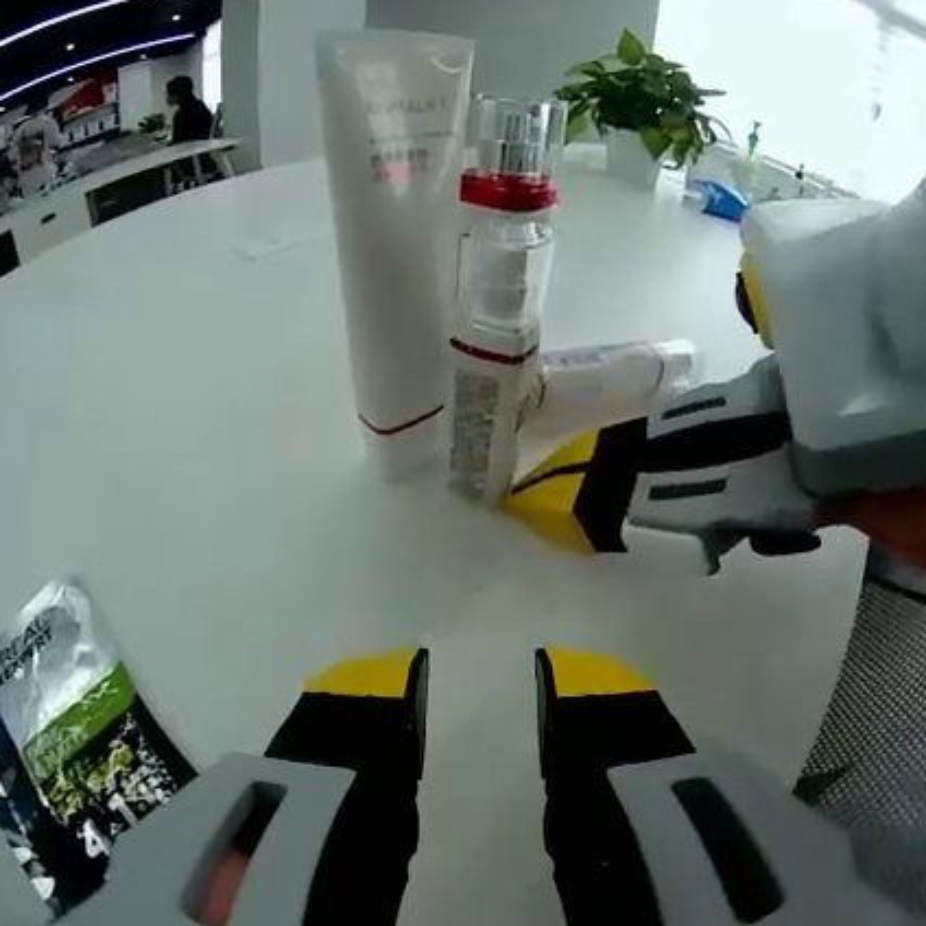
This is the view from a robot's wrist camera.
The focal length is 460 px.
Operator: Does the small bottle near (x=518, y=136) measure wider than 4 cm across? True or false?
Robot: false
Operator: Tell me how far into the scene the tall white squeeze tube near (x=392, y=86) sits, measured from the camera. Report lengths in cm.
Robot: Approximately 10.8 cm.
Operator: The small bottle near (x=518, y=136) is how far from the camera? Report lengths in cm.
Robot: Close to 15.5 cm.
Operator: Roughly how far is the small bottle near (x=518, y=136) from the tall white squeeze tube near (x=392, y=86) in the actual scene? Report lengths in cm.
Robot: It's about 6.4 cm.
